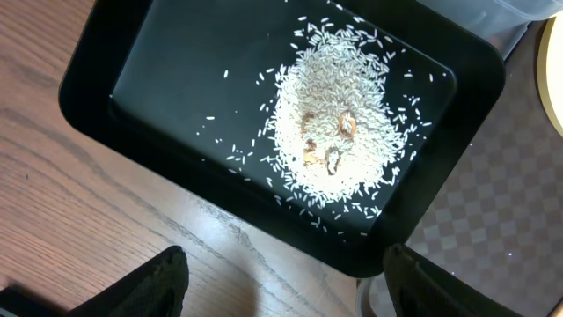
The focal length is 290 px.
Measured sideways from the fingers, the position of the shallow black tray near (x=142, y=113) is 12.0 cm to the left.
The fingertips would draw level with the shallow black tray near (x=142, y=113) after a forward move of 16.3 cm.
